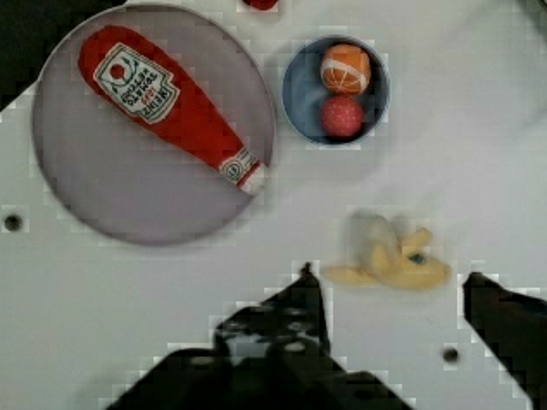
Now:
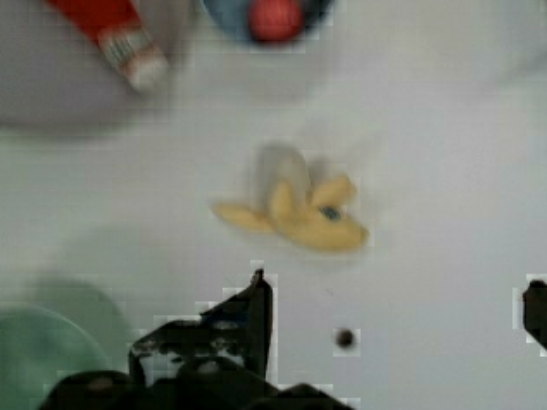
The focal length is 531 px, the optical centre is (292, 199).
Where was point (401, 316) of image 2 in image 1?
[294, 207]
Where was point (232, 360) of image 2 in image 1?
on the gripper
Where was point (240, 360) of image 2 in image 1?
on the gripper
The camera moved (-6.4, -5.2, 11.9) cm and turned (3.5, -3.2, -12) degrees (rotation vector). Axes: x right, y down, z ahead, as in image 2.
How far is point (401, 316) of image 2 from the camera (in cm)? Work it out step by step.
Same point in image 1: (294, 207)
Lens distortion: small
With the camera's turn undone = (294, 207) rotated by (-3.5, 3.2, 12) degrees = (318, 243)
Shift in x = 318 - 401 = -83 px
Pixels from centre = 318 - 292 = 26 px
Depth = (focal length * move right - pixels from centre * move ahead) / shift = (531 * (-6.4) - 26 * 11.9) / (-83) = (-3398.4 - 309.4) / (-83) = -3707.8 / (-83) = 44.7 cm
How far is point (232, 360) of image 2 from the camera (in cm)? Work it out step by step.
Same point in image 1: it moves with the camera, so can't triangulate
Depth ~ 10.5 cm
